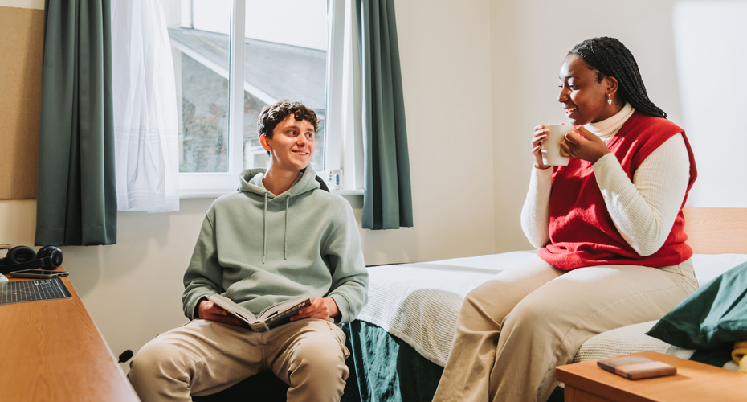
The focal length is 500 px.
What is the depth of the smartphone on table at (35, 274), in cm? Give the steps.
Endpoints: (9, 274), (69, 274)
Real span ≈ 18.1 cm
Span in the image = 69 − 9 = 60 px
Distance = focal length × real span ÷ span in the image = 500 × 18.1 ÷ 60 = 150.8 cm
